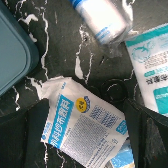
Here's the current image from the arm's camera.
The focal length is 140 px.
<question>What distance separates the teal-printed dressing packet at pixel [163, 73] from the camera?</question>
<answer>about 13.9 cm</answer>
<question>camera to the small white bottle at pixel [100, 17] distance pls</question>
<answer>about 11.7 cm</answer>
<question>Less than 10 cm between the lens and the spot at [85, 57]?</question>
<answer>no</answer>
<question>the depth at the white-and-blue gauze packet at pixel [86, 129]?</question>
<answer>about 15.0 cm</answer>
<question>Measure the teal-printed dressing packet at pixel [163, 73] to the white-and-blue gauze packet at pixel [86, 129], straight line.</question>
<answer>about 10.2 cm</answer>
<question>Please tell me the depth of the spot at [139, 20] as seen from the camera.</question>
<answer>about 13.5 cm</answer>
